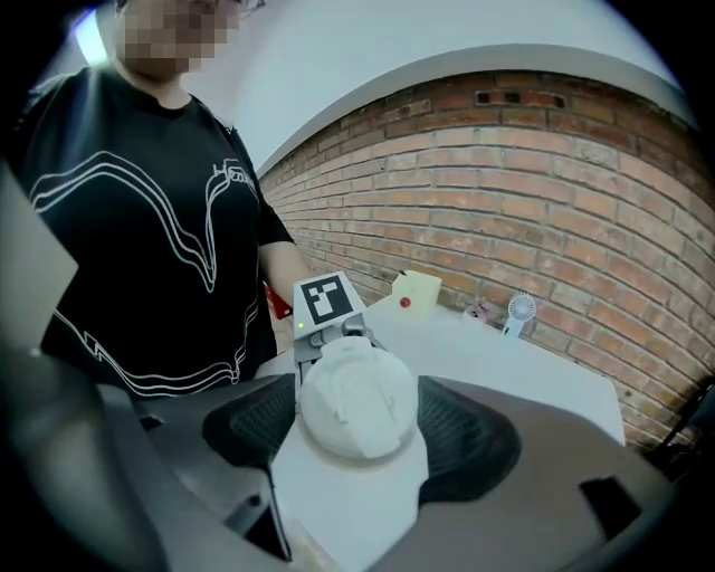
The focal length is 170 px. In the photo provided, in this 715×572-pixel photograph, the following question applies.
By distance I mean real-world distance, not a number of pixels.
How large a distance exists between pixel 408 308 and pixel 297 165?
104.7 centimetres

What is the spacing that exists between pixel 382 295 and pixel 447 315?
0.301 meters

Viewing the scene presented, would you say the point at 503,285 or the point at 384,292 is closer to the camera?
the point at 503,285

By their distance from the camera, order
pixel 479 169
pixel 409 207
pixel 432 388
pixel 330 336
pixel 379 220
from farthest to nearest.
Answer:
pixel 379 220 > pixel 409 207 > pixel 479 169 > pixel 330 336 > pixel 432 388

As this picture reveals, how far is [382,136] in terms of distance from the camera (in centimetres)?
45.4

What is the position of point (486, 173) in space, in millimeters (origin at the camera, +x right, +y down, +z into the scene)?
(315, -288, 305)

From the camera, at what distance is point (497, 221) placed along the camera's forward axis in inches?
13.02

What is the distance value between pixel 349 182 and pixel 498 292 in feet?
2.206

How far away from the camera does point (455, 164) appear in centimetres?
34.9

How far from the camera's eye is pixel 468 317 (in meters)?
0.415

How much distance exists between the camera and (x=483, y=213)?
1.150 feet

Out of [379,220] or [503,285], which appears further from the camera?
[379,220]

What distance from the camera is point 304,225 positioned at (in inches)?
40.38

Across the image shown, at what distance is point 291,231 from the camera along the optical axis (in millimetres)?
1205

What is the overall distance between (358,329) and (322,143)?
90.5 centimetres

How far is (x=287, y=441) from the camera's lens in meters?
0.199

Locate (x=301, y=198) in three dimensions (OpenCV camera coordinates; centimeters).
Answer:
(-35.5, -58.2, 95.1)

